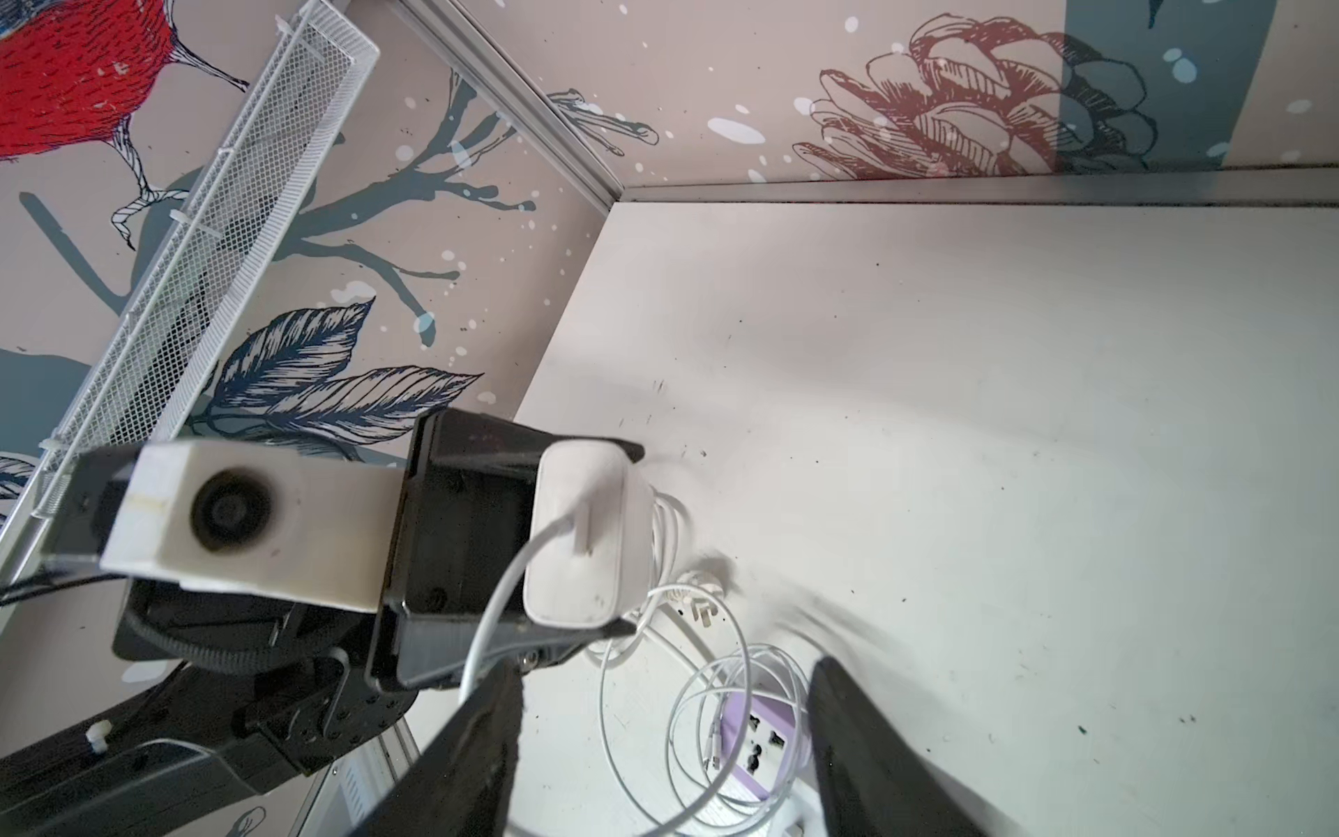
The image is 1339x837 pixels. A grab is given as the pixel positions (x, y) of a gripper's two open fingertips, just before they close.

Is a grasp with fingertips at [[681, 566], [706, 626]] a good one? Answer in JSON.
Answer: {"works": true}

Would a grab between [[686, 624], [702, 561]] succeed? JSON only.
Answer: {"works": false, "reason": "blocked"}

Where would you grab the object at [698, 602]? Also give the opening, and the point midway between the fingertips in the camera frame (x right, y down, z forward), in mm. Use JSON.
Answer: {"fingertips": [[681, 567], [711, 637]], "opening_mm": 61, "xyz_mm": [24, 152, 402]}

